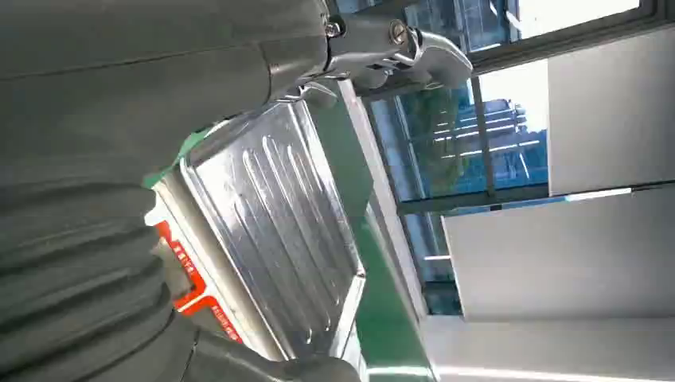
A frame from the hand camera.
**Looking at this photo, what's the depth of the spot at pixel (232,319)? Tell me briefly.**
The z-distance from the camera to the spot at pixel (232,319) is 28.2 centimeters.

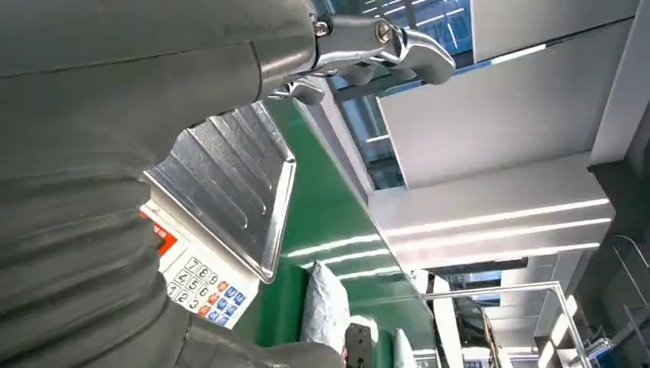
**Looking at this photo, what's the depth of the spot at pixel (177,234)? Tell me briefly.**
The z-distance from the camera to the spot at pixel (177,234) is 30.0 centimeters.

